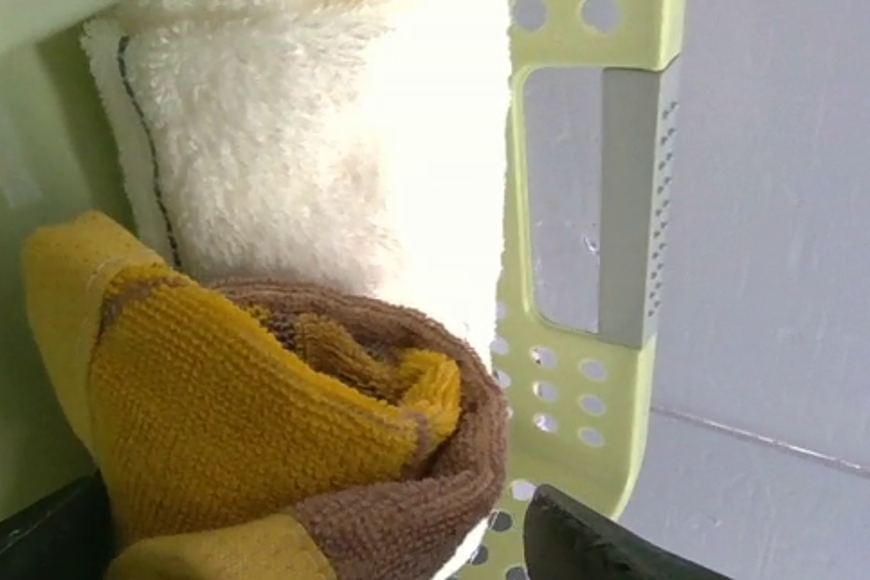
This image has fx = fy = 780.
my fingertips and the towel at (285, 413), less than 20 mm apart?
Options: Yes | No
No
